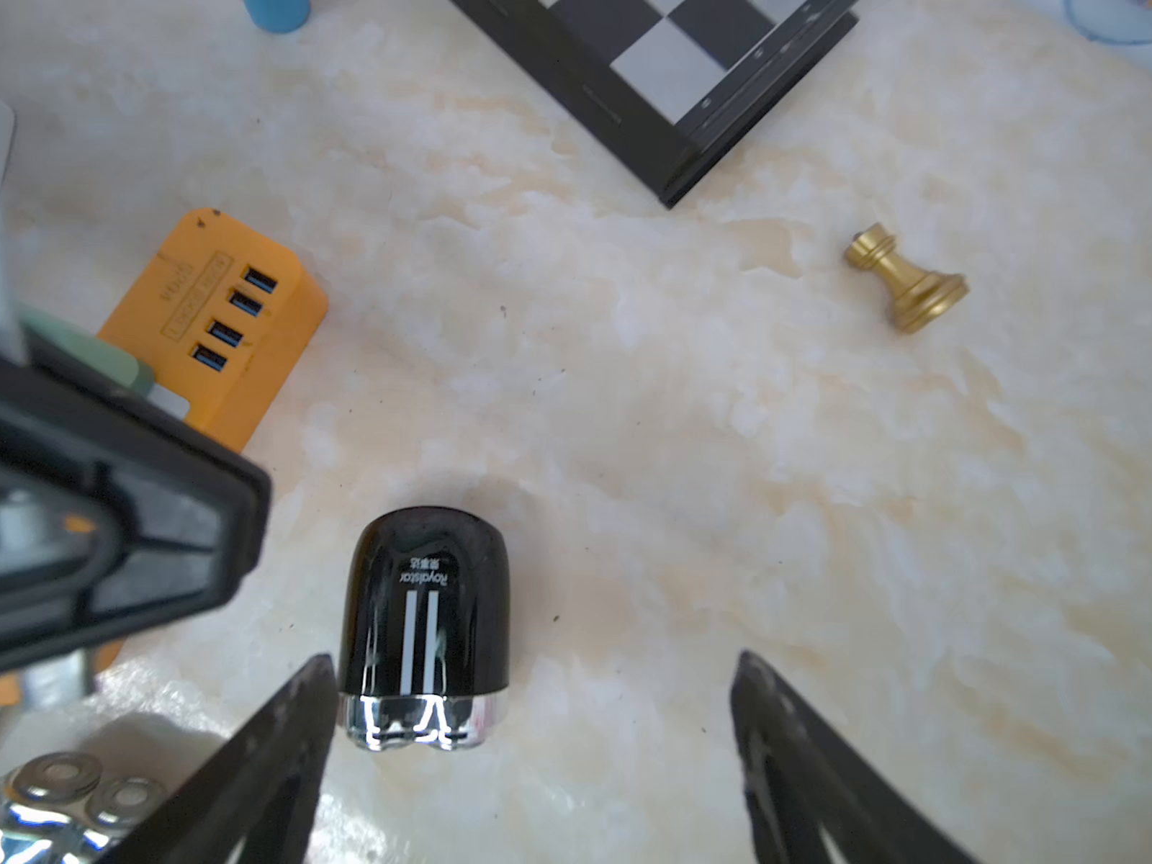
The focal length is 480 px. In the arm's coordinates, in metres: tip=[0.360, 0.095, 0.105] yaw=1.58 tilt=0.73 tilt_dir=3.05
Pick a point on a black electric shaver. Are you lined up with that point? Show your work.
Black electric shaver: at (427, 619)
Spot straight below the gripper: (513, 622)
Error right in the image ~ -0.030 m
Error up in the image ~ 0.005 m
Image right, in the arm's axes = (cos(yaw), sin(yaw)) = (cos(1.58), sin(1.58)) = (-0.009, 1.000)
Image up, in the arm's axes = (-sin(yaw), cos(yaw)) = (-1.000, -0.009)
Move = error right * image right + error up * image up = -0.030 * (-0.009, 1.000) + 0.005 * (-1.000, -0.009) = (-0.005, -0.030) m
New position = tip + move = (0.360, 0.095) + (-0.005, -0.030) = (0.355, 0.065) m
Length of the move = sqrt((-0.005)**2 + (-0.030)**2) = 0.030 m
Lined up (within 0.02 m)? 0.030 >= 0.02, so no
